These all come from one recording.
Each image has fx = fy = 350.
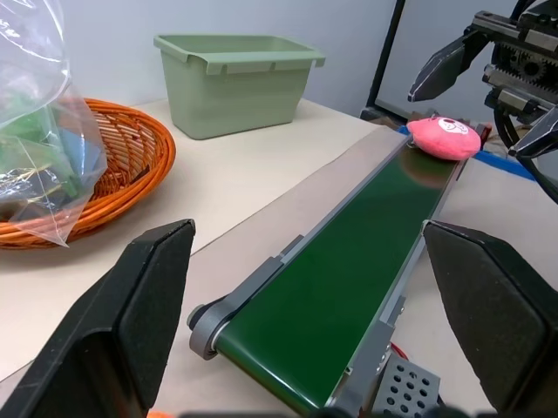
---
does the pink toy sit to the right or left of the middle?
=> right
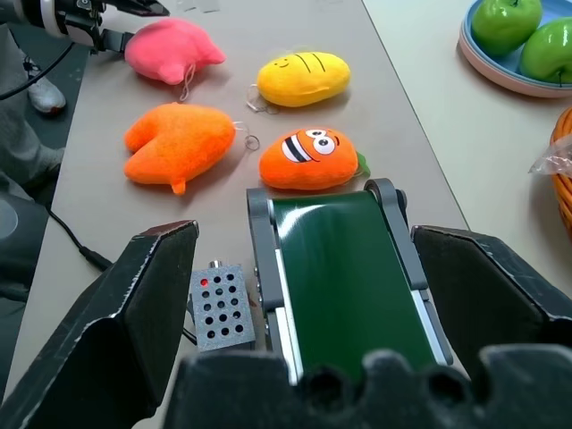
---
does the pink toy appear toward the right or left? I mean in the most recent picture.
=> left
